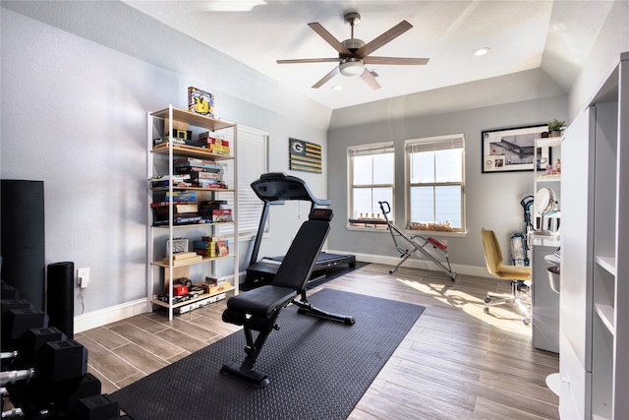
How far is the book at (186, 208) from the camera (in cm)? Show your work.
Opposite edges: (174, 208), (197, 208)
Actual size ≈ 25.7 cm
Size in pixels = 197 − 174 = 23 px
Focal length ≈ 310 px
Distance from the camera = focal length × actual size / size in pixels = 310 × 25.7 / 23 = 346.4 cm
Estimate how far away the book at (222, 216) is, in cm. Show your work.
Opposite edges: (211, 215), (233, 215)
Actual size ≈ 26.1 cm
Size in pixels = 233 − 211 = 22 px
Distance from the camera = focal length × actual size / size in pixels = 310 × 26.1 / 22 = 367.8 cm
